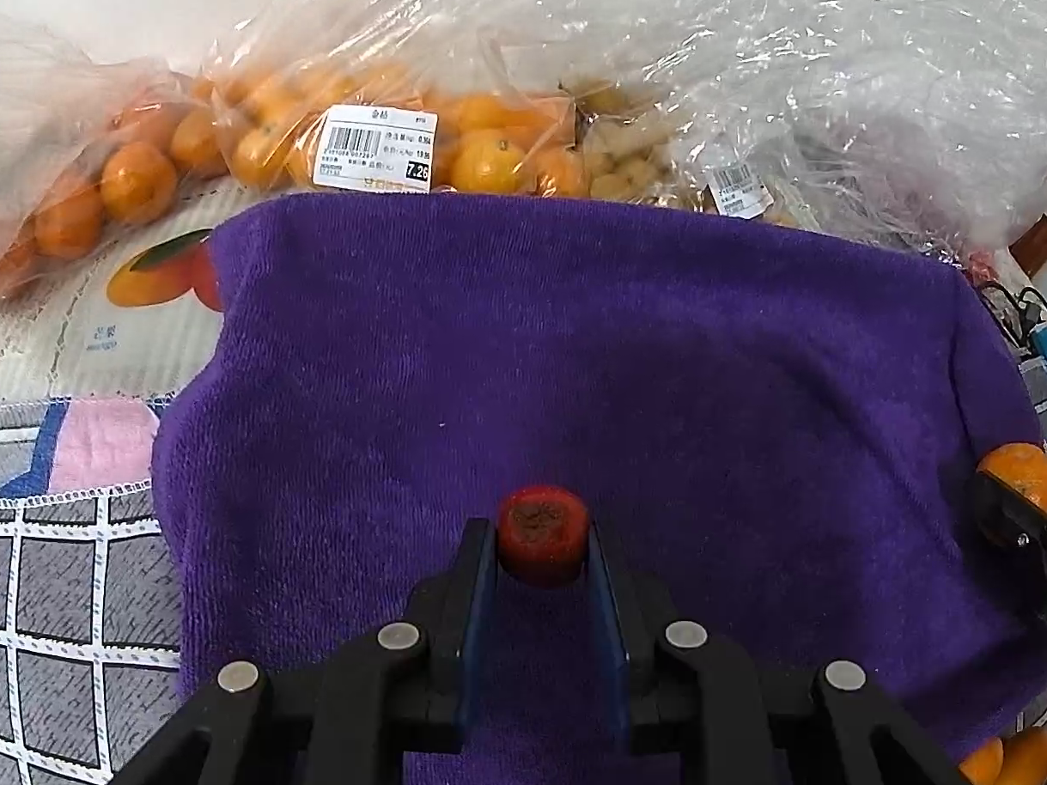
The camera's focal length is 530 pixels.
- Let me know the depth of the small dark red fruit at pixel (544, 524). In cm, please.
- Approximately 11.3 centimetres.
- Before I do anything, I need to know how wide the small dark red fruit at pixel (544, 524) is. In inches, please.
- roughly 0.8 inches
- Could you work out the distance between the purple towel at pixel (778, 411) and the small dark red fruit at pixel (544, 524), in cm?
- About 11.6 centimetres, straight-line.
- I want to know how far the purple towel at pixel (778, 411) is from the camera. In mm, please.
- Maybe 184 millimetres.
